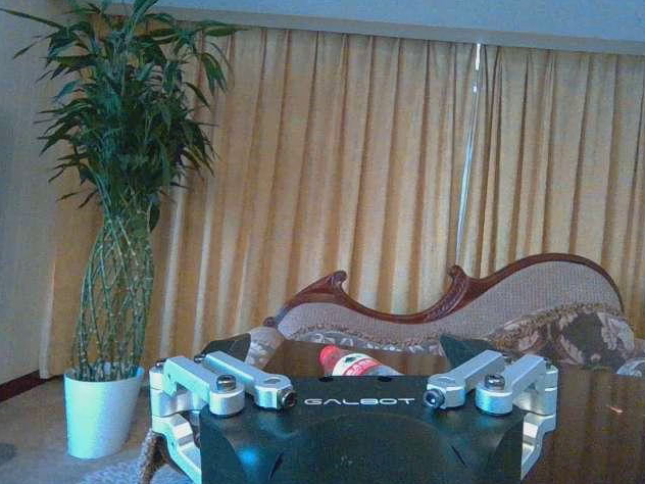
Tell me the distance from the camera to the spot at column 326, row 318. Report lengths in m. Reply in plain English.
Roughly 1.83 metres from the viewpoint.

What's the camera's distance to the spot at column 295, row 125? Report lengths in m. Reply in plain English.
Looks like 2.48 metres.

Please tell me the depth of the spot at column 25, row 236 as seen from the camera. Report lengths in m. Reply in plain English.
I'd estimate 2.25 metres.

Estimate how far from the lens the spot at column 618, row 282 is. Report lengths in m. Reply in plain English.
Roughly 2.39 metres.

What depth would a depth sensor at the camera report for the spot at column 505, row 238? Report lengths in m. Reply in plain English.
2.44 metres or so.

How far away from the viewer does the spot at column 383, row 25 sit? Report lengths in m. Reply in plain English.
Estimated at 2.32 metres.

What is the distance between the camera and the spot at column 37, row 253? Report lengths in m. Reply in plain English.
Its depth is about 2.35 metres.

